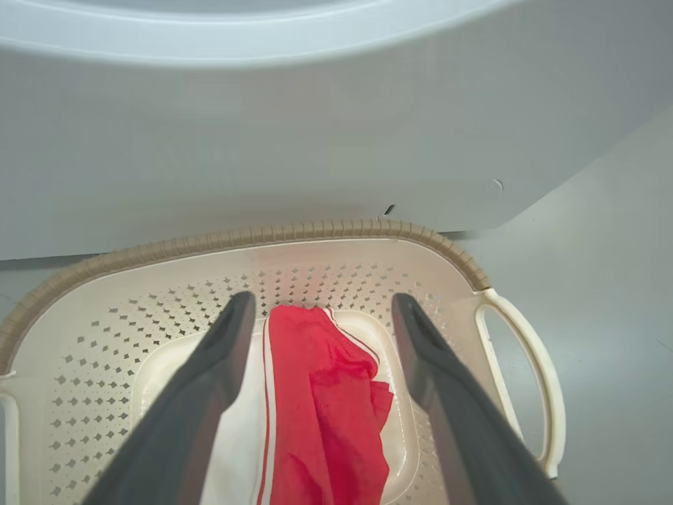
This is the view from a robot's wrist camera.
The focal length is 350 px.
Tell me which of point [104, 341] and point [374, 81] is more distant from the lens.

point [104, 341]

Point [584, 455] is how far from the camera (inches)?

approximately 13.4 in

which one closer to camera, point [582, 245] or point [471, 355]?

point [471, 355]

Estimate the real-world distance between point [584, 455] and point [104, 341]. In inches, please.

approximately 17.4 in

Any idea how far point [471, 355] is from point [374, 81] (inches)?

approximately 6.9 in

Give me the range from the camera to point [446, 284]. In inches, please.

approximately 9.3 in

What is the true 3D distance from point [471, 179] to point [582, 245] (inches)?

approximately 11.0 in

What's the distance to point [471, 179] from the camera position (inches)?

approximately 10.8 in

